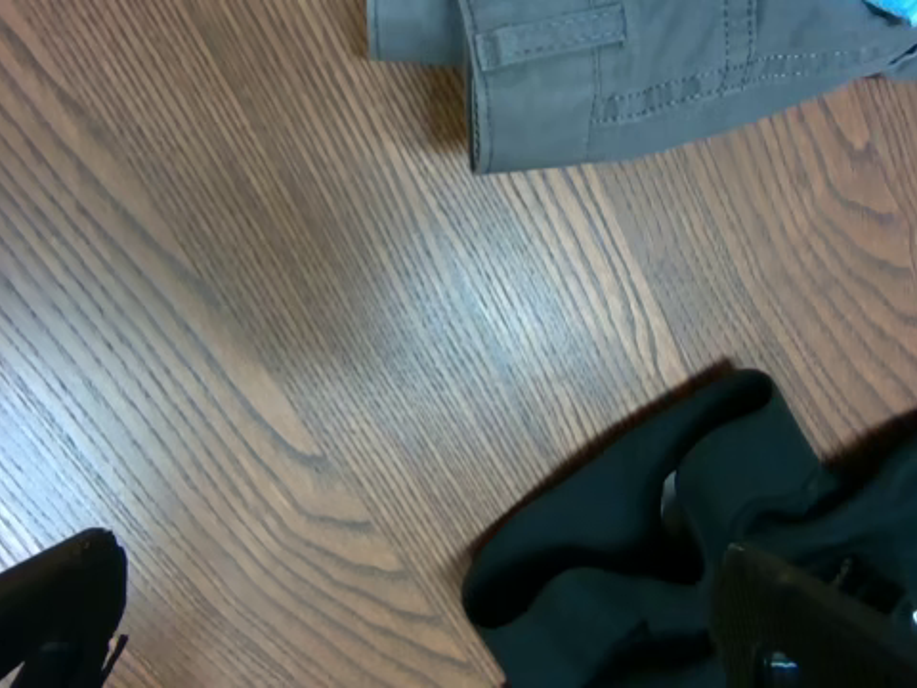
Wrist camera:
| TCP lateral offset to the fabric seen at column 587, row 581 | right: 7.5 centimeters |
| planar gripper move to the grey garment seen at column 608, row 79 | right: 5.7 centimeters; up: 6.2 centimeters |
| Wrist-cam up/down from the gripper axis toward the fabric seen at column 587, row 581 | down |
